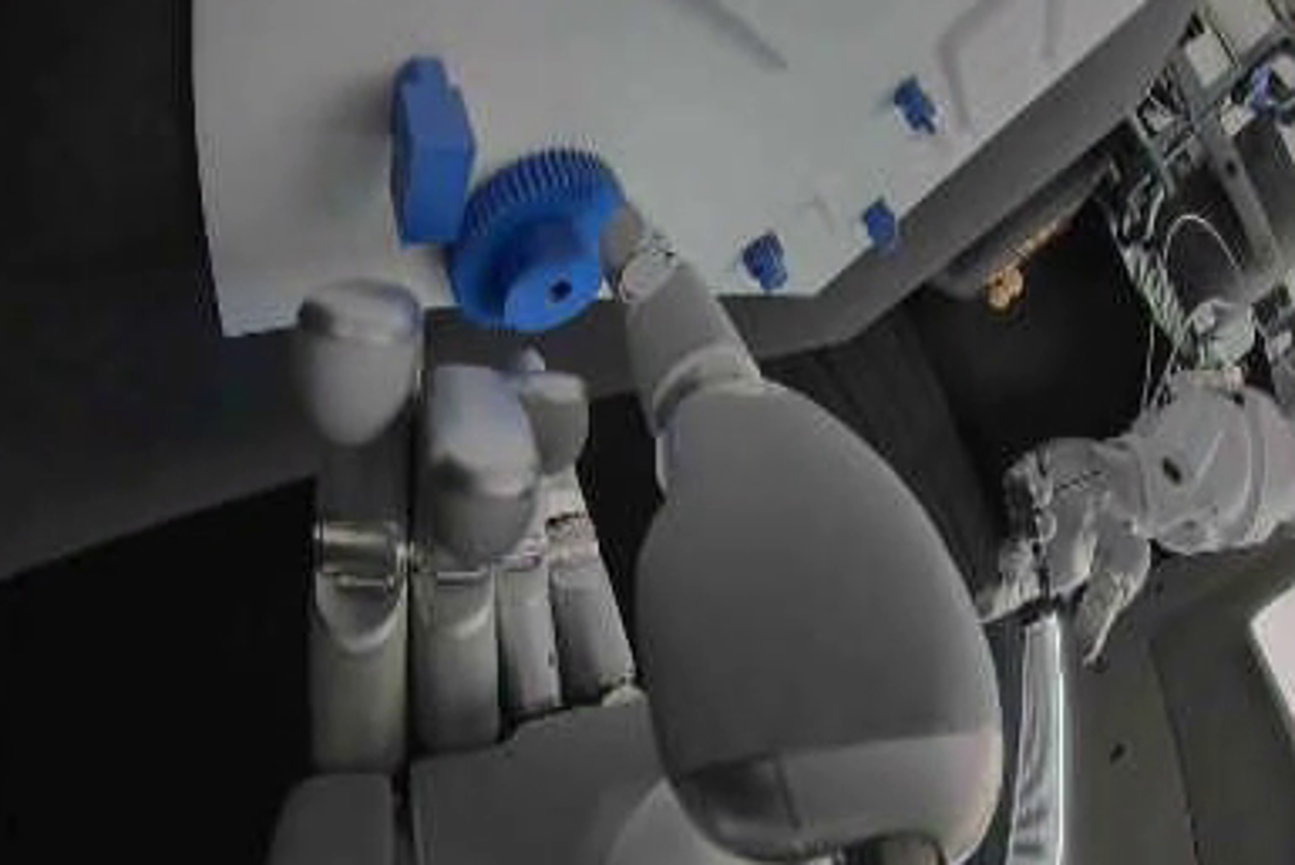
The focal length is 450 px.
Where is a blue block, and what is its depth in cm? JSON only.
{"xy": [432, 149], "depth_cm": 6.6}
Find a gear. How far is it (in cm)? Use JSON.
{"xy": [539, 237], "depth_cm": 11.9}
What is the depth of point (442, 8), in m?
0.07
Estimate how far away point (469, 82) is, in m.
0.08
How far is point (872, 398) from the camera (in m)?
1.40
